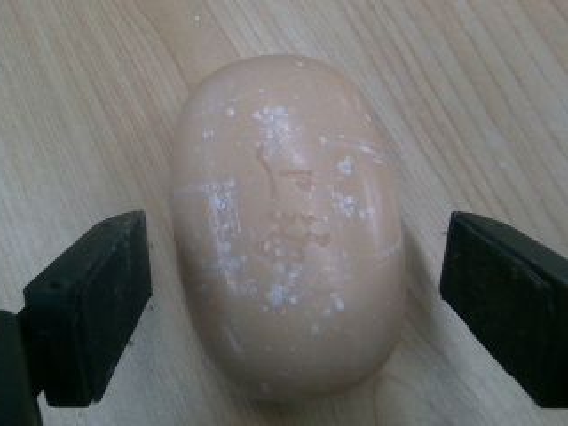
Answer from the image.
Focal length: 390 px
Guess the length of the pale peach oval soap bar. Answer in metres. Digits only. Answer: 0.086
What's the depth to the pale peach oval soap bar in metres? Digits only. Answer: 0.089
0.03 m of clearance, enough for the pale peach oval soap bar? Yes or no? Answer: no
